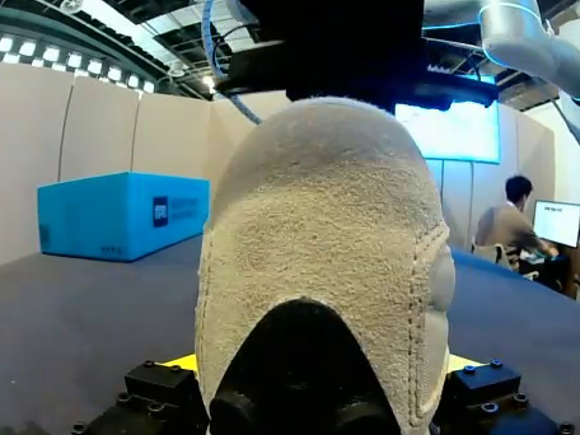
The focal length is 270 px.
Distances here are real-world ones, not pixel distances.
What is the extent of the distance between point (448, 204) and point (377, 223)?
2.231 meters

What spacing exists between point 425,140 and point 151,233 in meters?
1.812

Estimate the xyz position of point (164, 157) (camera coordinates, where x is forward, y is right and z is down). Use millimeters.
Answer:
(2431, -1251, -619)

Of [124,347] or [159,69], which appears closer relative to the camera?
[124,347]

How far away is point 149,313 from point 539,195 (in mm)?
2974

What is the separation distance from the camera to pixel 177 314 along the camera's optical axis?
21.2cm

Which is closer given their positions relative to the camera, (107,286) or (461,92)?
(461,92)

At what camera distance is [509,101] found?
9.506 feet

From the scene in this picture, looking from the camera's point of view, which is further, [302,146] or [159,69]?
[159,69]

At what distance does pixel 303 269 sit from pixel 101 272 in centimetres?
38.5

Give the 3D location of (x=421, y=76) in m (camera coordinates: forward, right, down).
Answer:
(0.095, 0.054, -0.063)

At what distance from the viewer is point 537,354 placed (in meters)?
0.116

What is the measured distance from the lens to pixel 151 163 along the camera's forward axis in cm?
234.9

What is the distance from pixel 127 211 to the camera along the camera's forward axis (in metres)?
0.369

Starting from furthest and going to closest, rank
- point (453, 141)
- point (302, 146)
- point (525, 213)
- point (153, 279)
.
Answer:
1. point (525, 213)
2. point (453, 141)
3. point (153, 279)
4. point (302, 146)

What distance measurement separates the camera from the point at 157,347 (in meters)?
0.156

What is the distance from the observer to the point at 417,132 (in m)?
1.715

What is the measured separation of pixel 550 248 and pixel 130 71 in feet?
23.813

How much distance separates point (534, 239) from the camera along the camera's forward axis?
52.31 inches

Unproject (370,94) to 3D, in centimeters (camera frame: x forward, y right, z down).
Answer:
(11.1, 3.5, -5.8)

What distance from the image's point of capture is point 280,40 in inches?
4.04

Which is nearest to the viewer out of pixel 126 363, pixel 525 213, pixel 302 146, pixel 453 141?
pixel 302 146

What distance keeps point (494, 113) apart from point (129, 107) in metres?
2.941
